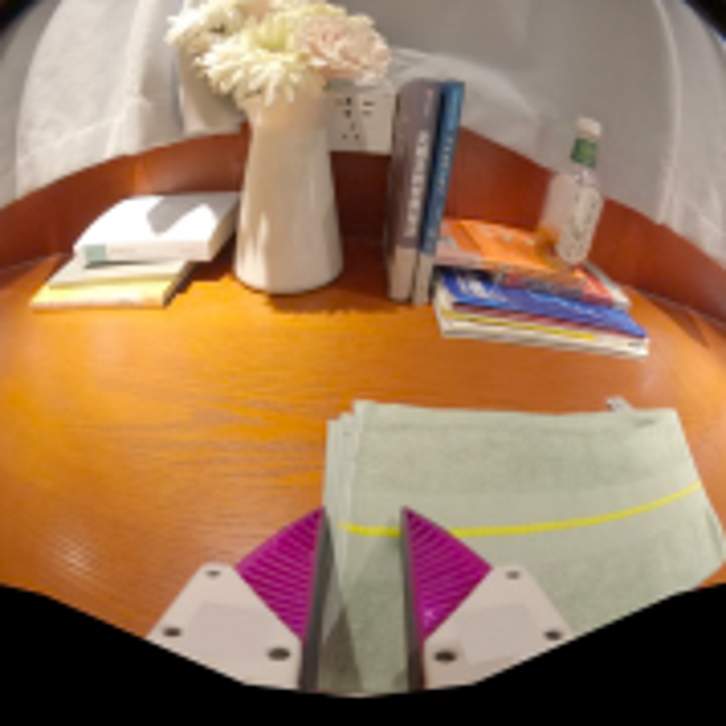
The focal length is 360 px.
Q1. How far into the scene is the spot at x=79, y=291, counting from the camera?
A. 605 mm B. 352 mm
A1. B

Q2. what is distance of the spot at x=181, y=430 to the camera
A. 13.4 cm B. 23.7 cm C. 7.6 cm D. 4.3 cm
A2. B

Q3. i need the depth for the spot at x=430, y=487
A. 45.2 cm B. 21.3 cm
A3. B

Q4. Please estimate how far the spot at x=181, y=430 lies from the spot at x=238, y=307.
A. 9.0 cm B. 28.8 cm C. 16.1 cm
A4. C

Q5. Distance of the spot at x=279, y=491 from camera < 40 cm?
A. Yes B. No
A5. A

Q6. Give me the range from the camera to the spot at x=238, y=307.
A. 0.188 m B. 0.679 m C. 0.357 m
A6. C

